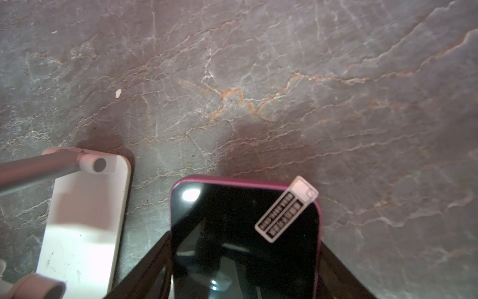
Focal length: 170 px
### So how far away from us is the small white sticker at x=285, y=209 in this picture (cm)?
Relative to the camera, the small white sticker at x=285, y=209 sits at a depth of 7.1 centimeters.

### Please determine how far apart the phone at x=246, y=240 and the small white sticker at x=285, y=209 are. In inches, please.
A straight line from the phone at x=246, y=240 to the small white sticker at x=285, y=209 would be 0.9 inches long.

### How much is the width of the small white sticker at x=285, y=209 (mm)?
From the image, the width of the small white sticker at x=285, y=209 is estimated at 11 millimeters.

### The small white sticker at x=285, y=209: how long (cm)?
The length of the small white sticker at x=285, y=209 is about 3.0 centimeters.

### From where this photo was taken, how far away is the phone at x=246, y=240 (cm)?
The distance between the lens and the phone at x=246, y=240 is 7.5 centimeters.

